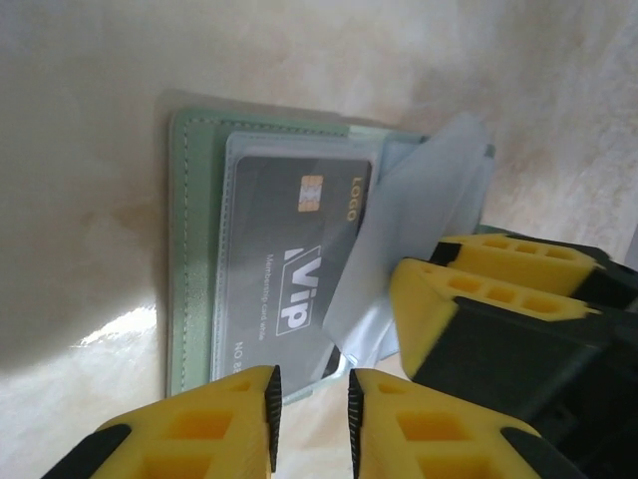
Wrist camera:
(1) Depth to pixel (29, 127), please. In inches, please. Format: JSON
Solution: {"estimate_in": 3.1}
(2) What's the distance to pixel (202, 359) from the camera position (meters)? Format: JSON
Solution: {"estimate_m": 0.119}
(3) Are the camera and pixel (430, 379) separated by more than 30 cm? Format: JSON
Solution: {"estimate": false}
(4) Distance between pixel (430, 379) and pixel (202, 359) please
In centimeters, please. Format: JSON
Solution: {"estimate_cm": 7.3}
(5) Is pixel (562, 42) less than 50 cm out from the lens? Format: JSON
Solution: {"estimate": true}
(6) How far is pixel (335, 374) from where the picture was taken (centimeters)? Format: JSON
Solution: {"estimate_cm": 16.1}
